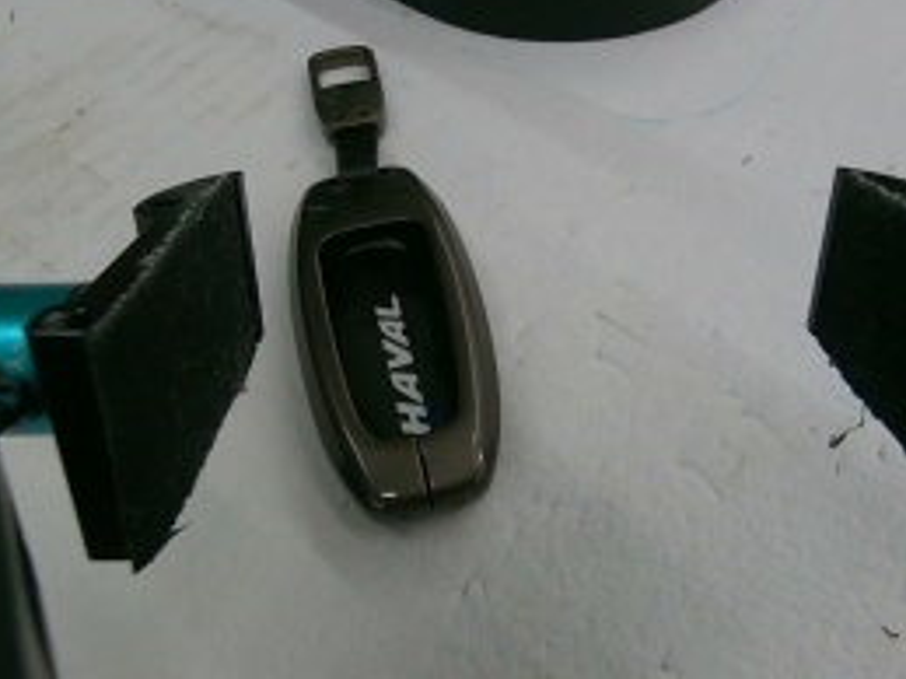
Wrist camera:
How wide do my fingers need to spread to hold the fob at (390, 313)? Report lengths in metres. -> around 0.038 metres
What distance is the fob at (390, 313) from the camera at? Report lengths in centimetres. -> around 16.1 centimetres
